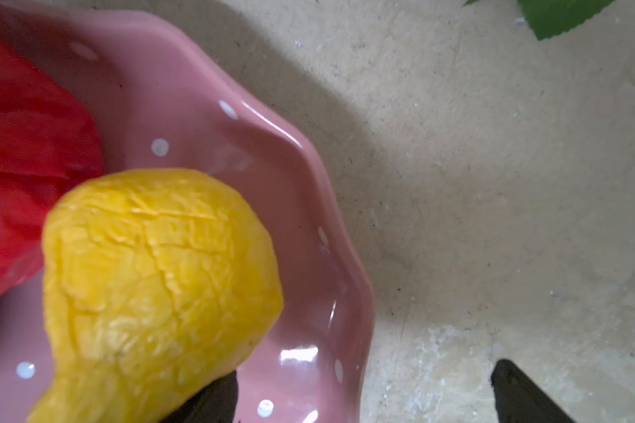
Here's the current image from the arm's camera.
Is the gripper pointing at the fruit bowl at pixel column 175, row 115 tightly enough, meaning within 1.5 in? no
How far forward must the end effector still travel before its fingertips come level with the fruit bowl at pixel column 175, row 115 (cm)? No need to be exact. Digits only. 4
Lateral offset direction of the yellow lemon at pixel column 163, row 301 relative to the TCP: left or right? left
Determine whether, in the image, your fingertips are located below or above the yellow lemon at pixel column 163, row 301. below
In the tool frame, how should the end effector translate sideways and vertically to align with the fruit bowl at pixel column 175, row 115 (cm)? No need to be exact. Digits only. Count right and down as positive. -6, -7
